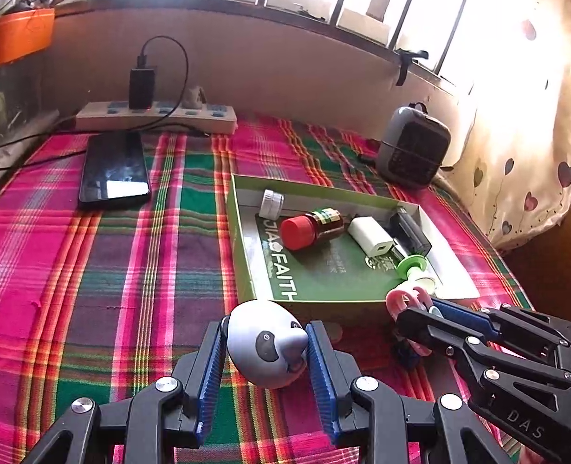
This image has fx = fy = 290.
Q: What's the z-distance of the spot at pixel (242, 20) from the camera?
A: 0.404 metres
Q: How far away from the viewer does the spot at pixel (346, 271) sit?
A: 0.258 metres
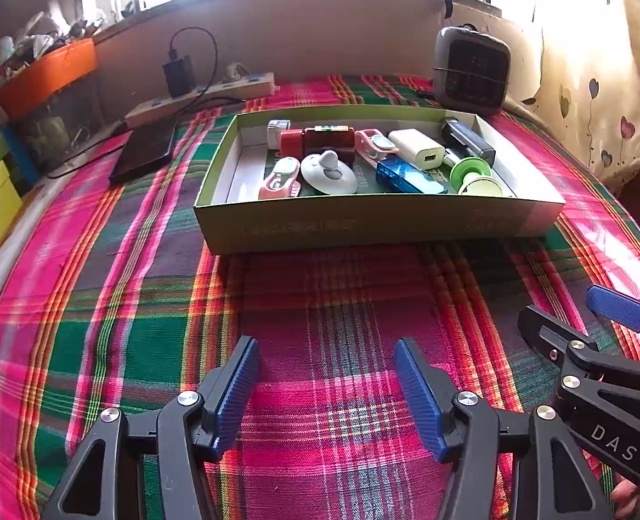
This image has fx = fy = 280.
Q: What's the z-distance of the spot at pixel (434, 489) from the camera?
A: 0.078 metres
Q: How far away from the viewer does the spot at pixel (483, 108) sit?
A: 0.324 metres
